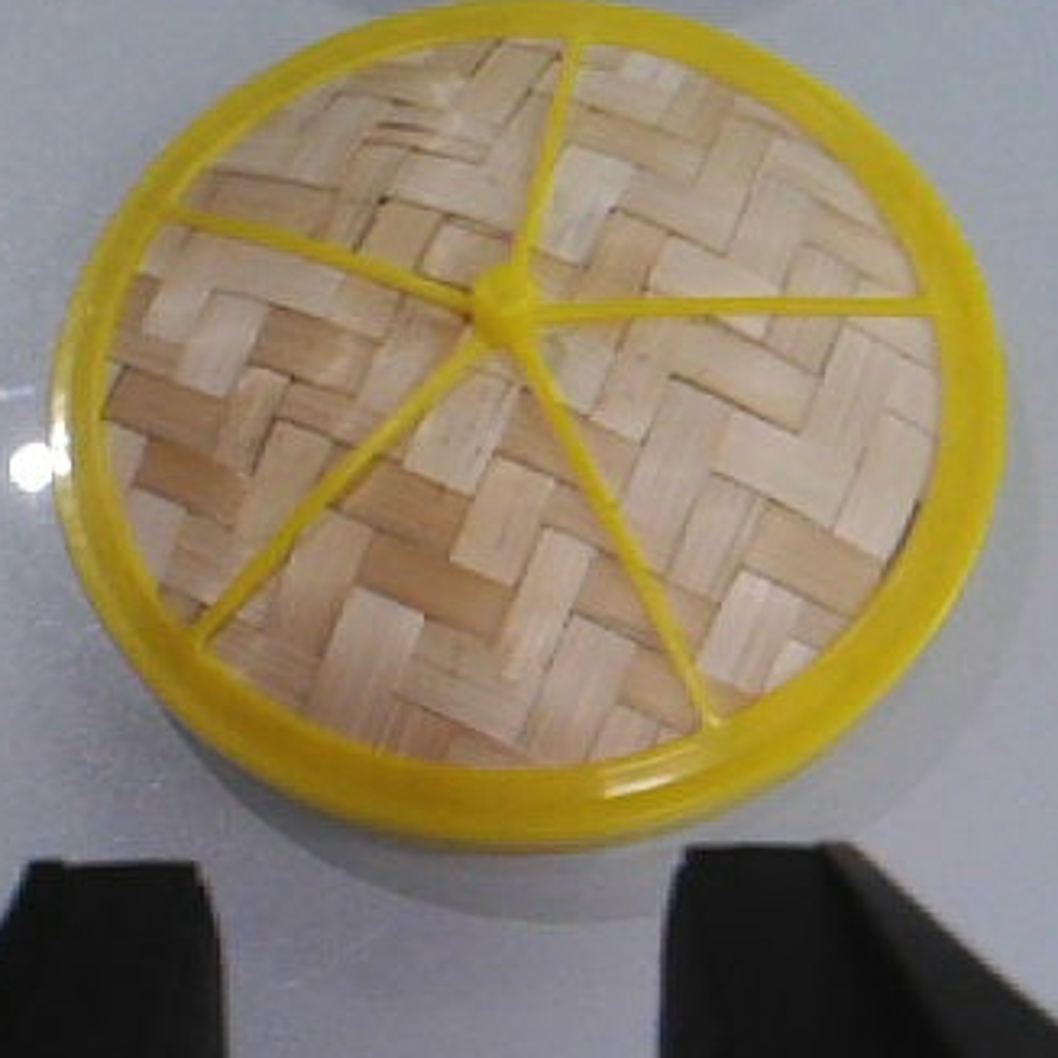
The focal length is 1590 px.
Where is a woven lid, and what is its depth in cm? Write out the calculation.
Location: (529, 373)
Opposite edges: (56, 422), (998, 422)
Size in pixels = 998 − 56 = 942 px
Real size ≈ 21.9 cm
Depth = focal length × real size / size in pixels = 1590 × 21.9 / 942 = 37.0 cm
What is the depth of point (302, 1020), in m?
0.34
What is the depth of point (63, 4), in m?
0.46
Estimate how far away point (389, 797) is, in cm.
33.9
